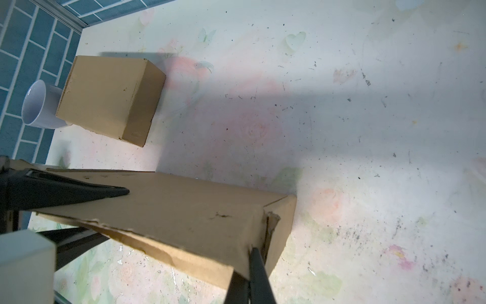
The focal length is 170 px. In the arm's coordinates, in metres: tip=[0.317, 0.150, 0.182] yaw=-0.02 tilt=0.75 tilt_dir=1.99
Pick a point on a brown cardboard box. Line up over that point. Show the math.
Brown cardboard box: at (110, 96)
Where the gripper would land: (259, 244)
Error right in the image ≈ -0.361 m
Error up in the image ≈ 0.230 m
Image right, in the arm's axes = (cos(yaw), sin(yaw)) = (cos(-0.02), sin(-0.02)) = (1.000, -0.020)
Image up, in the arm's axes = (-sin(yaw), cos(yaw)) = (0.020, 1.000)
Move = error right * image right + error up * image up = -0.361 * (1.000, -0.020) + 0.230 * (0.020, 1.000) = (-0.356, 0.237) m
Target = tip + move = (0.317, 0.150) + (-0.356, 0.237) = (-0.039, 0.387) m
Length of the move = sqrt((-0.356)^2 + 0.237^2) = 0.428 m
Already lined up (within 0.02 m)? 0.428 >= 0.02, so no
